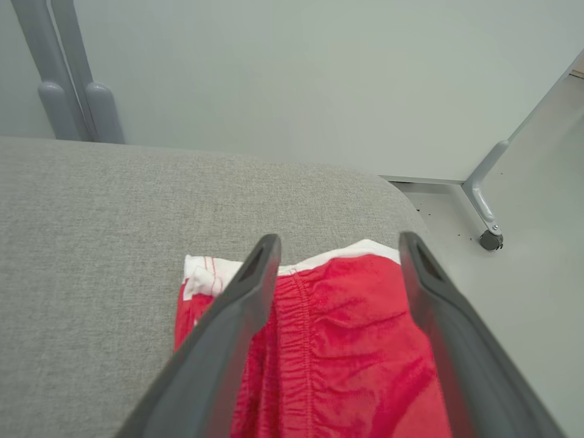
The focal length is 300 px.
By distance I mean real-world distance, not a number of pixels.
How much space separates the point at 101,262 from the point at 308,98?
468mm

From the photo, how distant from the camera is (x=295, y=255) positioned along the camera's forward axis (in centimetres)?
23.0

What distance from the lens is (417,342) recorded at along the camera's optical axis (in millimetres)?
160

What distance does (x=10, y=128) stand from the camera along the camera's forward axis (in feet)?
1.71

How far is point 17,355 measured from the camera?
15.3cm

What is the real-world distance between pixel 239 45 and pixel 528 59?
56.3 cm

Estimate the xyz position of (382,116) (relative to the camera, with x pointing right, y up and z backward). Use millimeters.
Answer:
(190, 216, -608)

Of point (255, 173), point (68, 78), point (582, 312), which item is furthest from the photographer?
point (582, 312)

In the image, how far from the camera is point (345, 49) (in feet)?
1.62

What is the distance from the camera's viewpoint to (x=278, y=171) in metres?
0.29

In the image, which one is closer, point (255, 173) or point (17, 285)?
point (17, 285)

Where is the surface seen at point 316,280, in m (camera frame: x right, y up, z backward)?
(0.013, -0.034, -0.165)

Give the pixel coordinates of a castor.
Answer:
(490, 240)

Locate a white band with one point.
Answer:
(365,250)

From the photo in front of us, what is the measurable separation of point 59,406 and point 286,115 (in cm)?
53.1

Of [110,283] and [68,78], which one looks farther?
[68,78]

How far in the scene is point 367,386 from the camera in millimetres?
145

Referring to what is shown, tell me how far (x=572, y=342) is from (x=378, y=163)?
0.64 metres

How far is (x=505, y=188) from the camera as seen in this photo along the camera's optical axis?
972 millimetres
